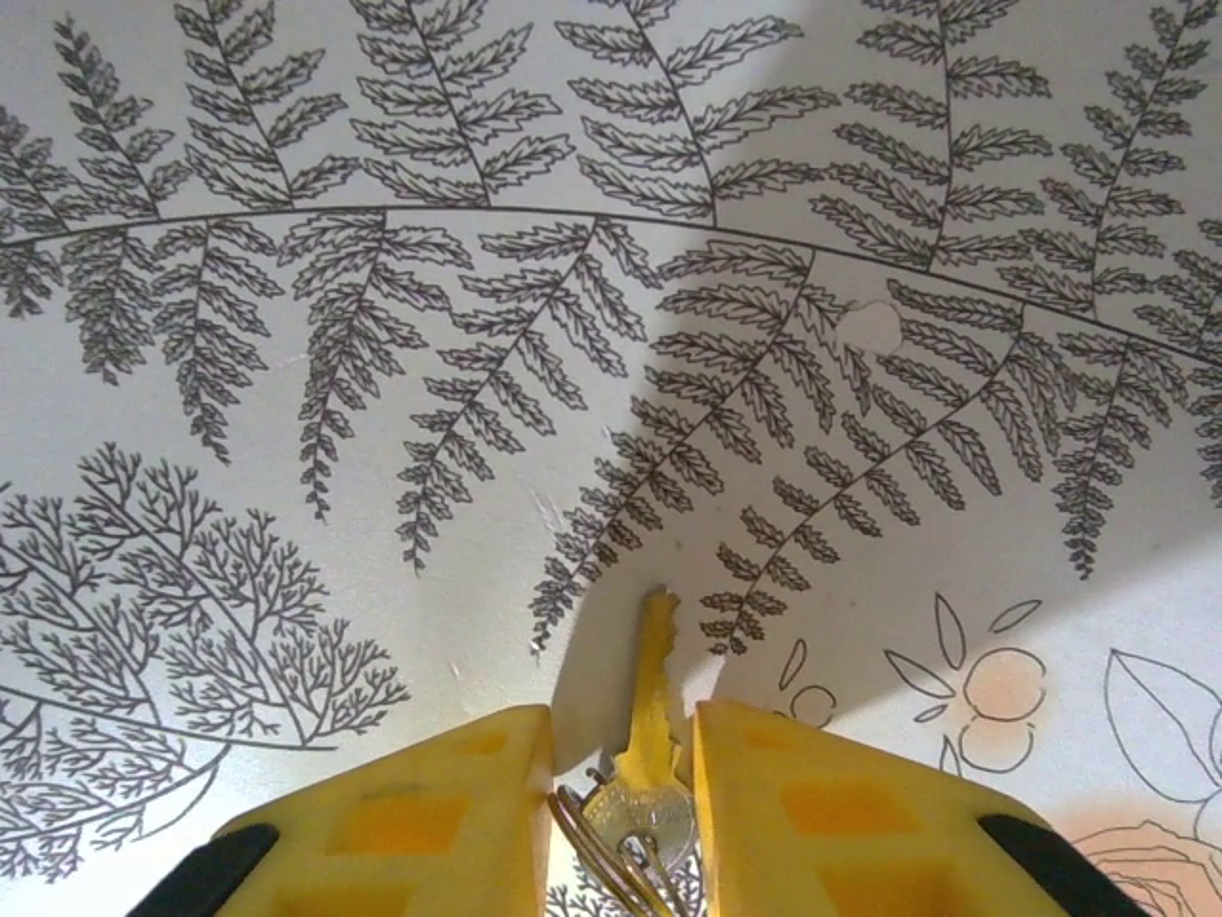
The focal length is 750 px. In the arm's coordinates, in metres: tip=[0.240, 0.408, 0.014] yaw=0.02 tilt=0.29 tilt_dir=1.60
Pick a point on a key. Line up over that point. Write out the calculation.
Key: pixel (653, 698)
Spot straight below the gripper: (626, 742)
Error right in the image ~ 0.003 m
Error up in the image ~ 0.006 m
Image right, in the arm's axes = (cos(yaw), sin(yaw)) = (cos(0.02), sin(0.02)) = (1.000, 0.020)
Image up, in the arm's axes = (-sin(yaw), cos(yaw)) = (-0.020, 1.000)
Move = error right * image right + error up * image up = 0.003 * (1.000, 0.020) + 0.006 * (-0.020, 1.000) = (0.003, 0.006) m
Goal = tip + move = (0.240, 0.408) + (0.003, 0.006) = (0.243, 0.414) m
Distance to move = sqrt(0.003**2 + 0.006**2) = 0.007 m
Already lined up (within 0.02 m)? 0.007 < 0.02, so yes
